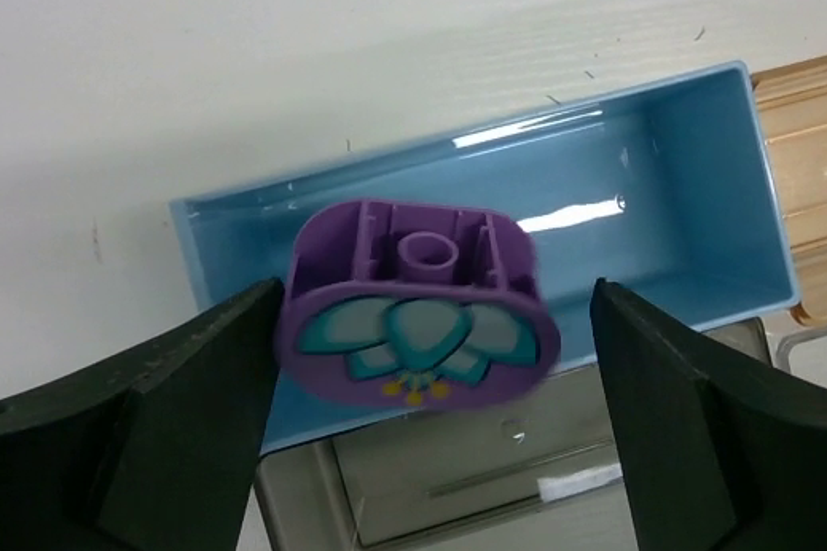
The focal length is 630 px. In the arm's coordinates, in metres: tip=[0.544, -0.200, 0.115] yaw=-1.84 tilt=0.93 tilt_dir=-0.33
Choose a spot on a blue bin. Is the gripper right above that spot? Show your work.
Blue bin: pixel (641, 187)
Spot straight below the gripper: (436, 293)
Error right in the picture ≈ 0.086 m
Error up in the picture ≈ 0.035 m
Picture right, in the arm's axes = (cos(yaw), sin(yaw)) = (cos(-1.84), sin(-1.84)) = (-0.266, -0.964)
Picture up, in the arm's axes = (-sin(yaw), cos(yaw)) = (0.964, -0.266)
Move = error right * picture right + error up * picture up = 0.086 * (-0.266, -0.964) + 0.035 * (0.964, -0.266) = (0.011, -0.092) m
Goal = tip + move = (0.544, -0.200) + (0.011, -0.092) = (0.555, -0.292) m
Distance to move = sqrt(0.011^2 + (-0.092)^2) = 0.093 m
Lined up (within 0.02 m)? 0.093 >= 0.02, so no
